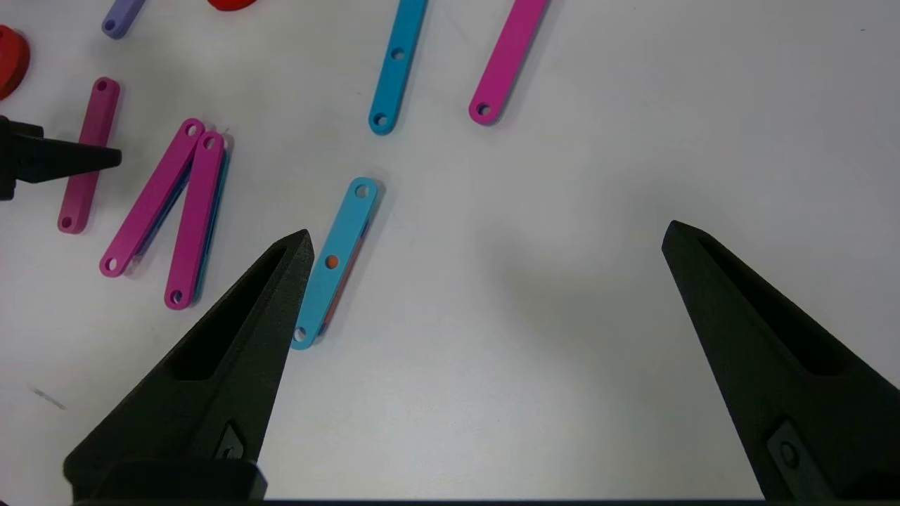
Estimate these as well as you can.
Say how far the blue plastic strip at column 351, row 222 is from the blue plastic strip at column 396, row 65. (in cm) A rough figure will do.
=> Around 12 centimetres
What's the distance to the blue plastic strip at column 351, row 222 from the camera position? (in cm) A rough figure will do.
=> Around 30 centimetres
